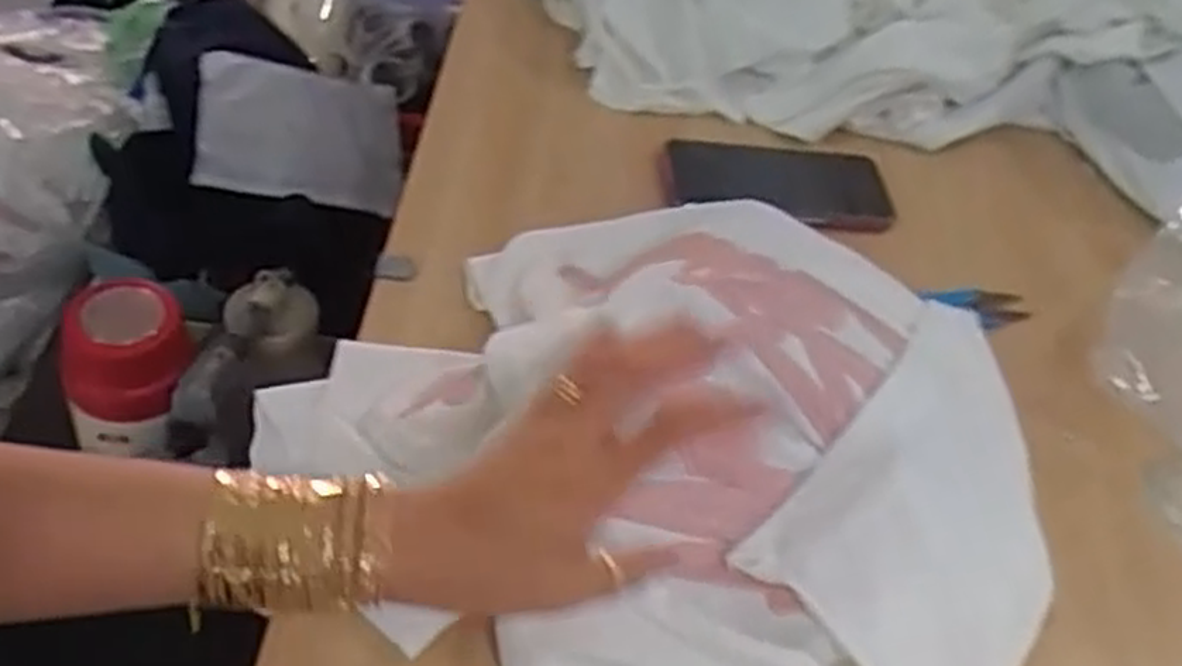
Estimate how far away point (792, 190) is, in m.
0.762
